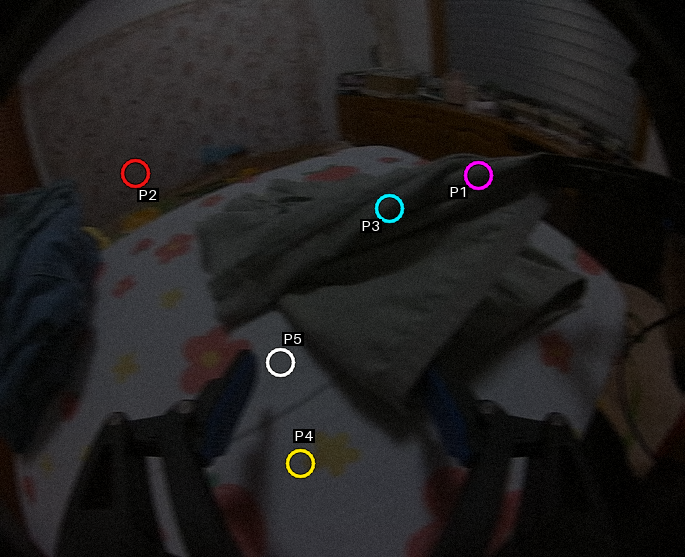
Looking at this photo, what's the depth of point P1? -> Looks like 0.122m.
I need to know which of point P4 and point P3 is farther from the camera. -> I think point P3.
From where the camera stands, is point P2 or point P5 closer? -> Point P5, I think.
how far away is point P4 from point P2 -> Somewhere around 2.092m.
